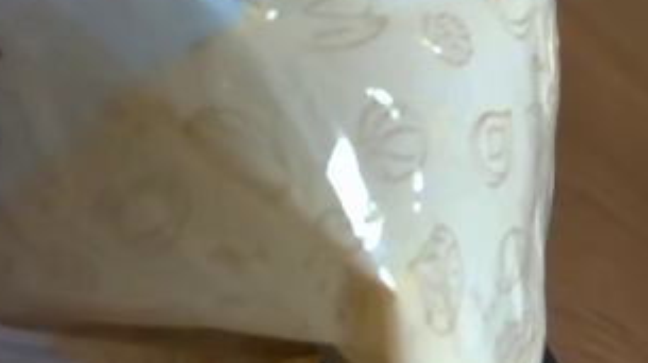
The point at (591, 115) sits 52.1 centimetres from the camera.
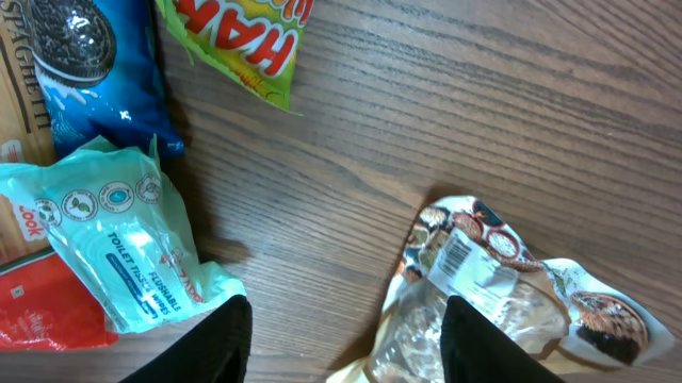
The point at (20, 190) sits 15.3 centimetres from the camera.
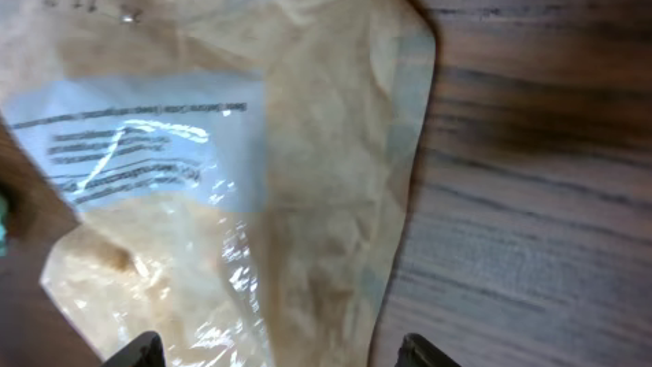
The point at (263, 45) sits 11.1 centimetres from the camera.
